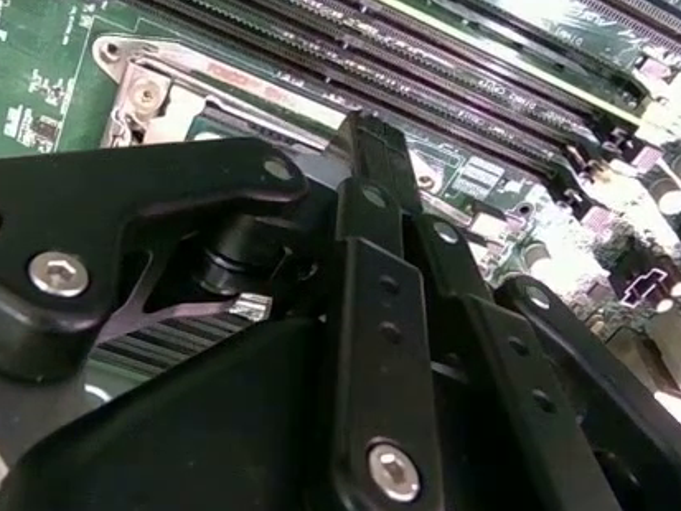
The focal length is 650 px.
how far away is the surface at 632,201 from the camera in this shot
A rough figure will do. Write numbers in words. twenty centimetres
How far apart, point to point, are the surface at 198,98 and the surface at 182,467? A rough figure will do. Write numbers in words. twelve centimetres
At what distance from the camera does the surface at 563,267 appear? A rough figure will do. Write numbers in words. twenty-one centimetres
Distance of the surface at 614,98 from the lens? A rough figure will do. Write numbers in words. sixteen centimetres
Can you tell how far the surface at 182,467 is from the camera? A rough figure will do. Write numbers in words. six centimetres
